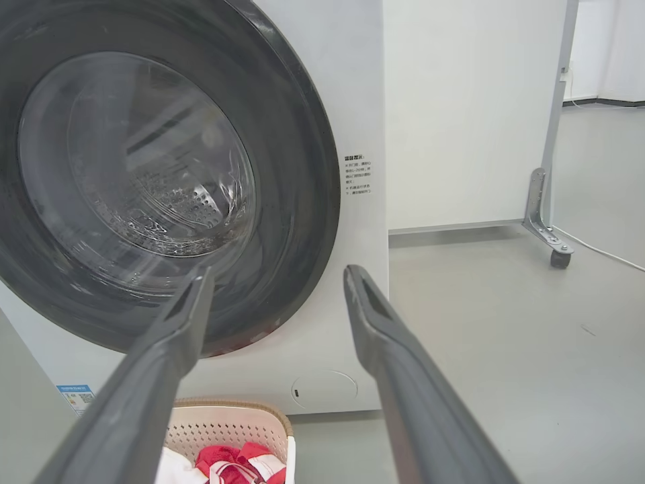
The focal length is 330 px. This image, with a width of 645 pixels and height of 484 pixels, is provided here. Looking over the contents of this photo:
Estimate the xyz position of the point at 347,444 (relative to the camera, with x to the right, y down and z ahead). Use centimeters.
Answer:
(4.4, 35.9, 56.6)

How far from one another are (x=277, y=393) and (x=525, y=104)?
1.00m

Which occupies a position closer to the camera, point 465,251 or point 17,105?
point 17,105

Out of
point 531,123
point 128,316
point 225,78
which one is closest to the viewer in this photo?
point 225,78

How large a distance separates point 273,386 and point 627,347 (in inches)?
29.03

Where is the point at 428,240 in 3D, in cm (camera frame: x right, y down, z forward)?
(38.4, -0.4, 125.9)

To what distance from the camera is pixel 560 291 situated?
2.969 ft

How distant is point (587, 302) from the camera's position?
0.86 m

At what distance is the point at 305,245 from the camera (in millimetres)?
420

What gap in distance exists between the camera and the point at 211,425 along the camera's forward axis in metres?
0.49

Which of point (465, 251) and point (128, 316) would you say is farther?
point (465, 251)

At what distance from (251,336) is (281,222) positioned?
0.568 ft

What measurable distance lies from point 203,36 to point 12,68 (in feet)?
0.72

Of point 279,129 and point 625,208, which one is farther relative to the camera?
point 625,208

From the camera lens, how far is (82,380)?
52.3 cm

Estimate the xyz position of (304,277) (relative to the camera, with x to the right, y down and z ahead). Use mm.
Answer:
(-24, 47, 435)

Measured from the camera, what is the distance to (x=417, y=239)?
1270 mm

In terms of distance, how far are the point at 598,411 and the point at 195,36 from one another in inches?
32.68

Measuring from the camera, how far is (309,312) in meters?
0.49

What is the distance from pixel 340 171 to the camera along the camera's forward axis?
0.41 meters

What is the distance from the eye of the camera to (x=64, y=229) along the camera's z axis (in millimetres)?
439

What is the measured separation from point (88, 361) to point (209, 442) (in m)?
0.25

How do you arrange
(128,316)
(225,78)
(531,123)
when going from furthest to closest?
(531,123)
(128,316)
(225,78)
